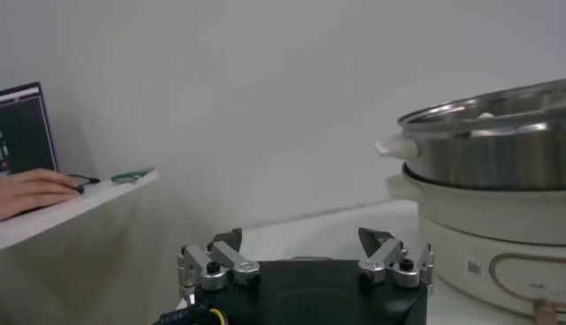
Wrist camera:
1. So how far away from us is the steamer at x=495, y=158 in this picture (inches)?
10.8 in
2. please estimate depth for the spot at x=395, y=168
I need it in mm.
697 mm
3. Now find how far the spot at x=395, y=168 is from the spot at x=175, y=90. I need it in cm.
55.9 cm
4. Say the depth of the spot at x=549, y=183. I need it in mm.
256 mm
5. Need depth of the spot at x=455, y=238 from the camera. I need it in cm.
33.7 cm
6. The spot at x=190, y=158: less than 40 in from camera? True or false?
True
